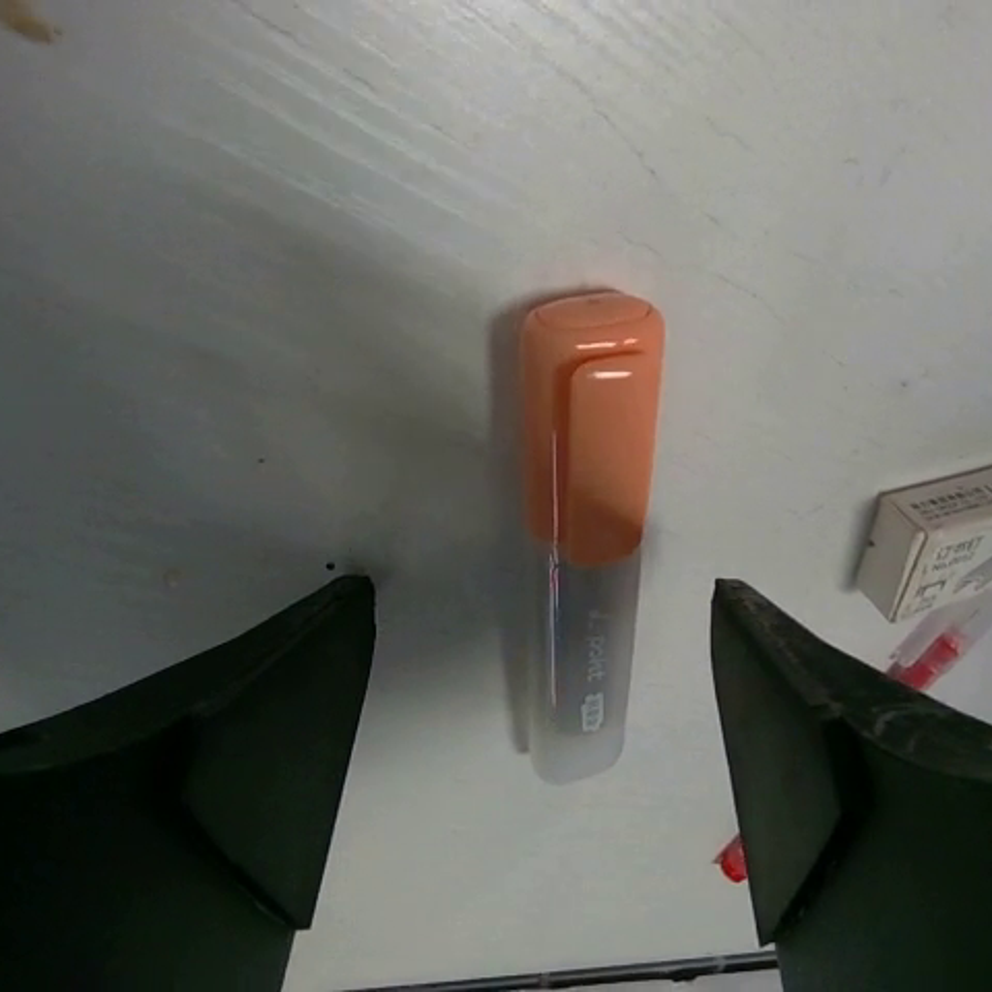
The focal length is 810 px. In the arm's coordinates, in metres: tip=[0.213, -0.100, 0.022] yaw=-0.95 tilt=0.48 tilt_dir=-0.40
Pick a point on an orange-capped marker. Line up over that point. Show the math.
Orange-capped marker: at (583, 538)
Going straight down, the gripper lands at: (530, 581)
Error right in the picture ≈ 0.008 m
Error up in the picture ≈ 0.013 m
Picture right, in the arm's axes = (cos(yaw), sin(yaw)) = (cos(-0.95), sin(-0.95)) = (0.582, -0.813)
Picture up, in the arm's axes = (-sin(yaw), cos(yaw)) = (0.813, 0.582)
Move = error right · picture right + error up · picture up = 0.008 · (0.582, -0.813) + 0.013 · (0.813, 0.582) = (0.015, 0.001) m
New position = tip + move = (0.213, -0.100) + (0.015, 0.001) = (0.228, -0.099) m
Distance to move = √(0.015² + 0.001²) = 0.015 m
Lined up already (within 0.02 m)? 0.015 < 0.02, so yes
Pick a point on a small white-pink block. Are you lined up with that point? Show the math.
Small white-pink block: at (980, 528)
Going straight down, the gripper lands at: (530, 581)
Error right in the picture ≈ 0.106 m
Error up in the picture ≈ -0.013 m, ignoring height (the point only appears above the landing spot because of the viewpoint)
Picture right, in the arm's axes = (cos(yaw), sin(yaw)) = (cos(-0.95), sin(-0.95)) = (0.582, -0.813)
Picture up, in the arm's axes = (-sin(yaw), cos(yaw)) = (0.813, 0.582)
Move = error right · picture right + error up · picture up = 0.106 · (0.582, -0.813) + (-0.013) · (0.813, 0.582) = (0.051, -0.094) m
New position = tip + move = (0.213, -0.100) + (0.051, -0.094) = (0.264, -0.194) m
Distance to move = √(0.051² + (-0.094)²) = 0.107 m
Lined up (within 0.02 m)? 0.107 ≥ 0.02, so no
